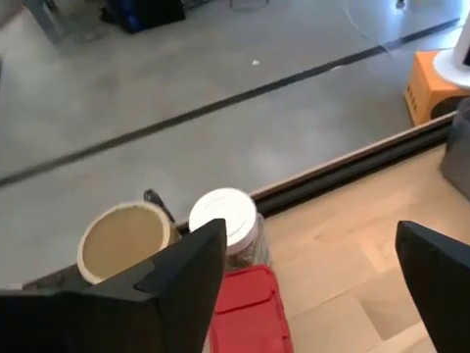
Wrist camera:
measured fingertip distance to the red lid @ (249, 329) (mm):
113
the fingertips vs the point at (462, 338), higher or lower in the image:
higher
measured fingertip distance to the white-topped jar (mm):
115
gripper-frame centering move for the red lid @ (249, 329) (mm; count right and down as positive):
(-26, 96)
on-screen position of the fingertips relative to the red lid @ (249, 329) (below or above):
above
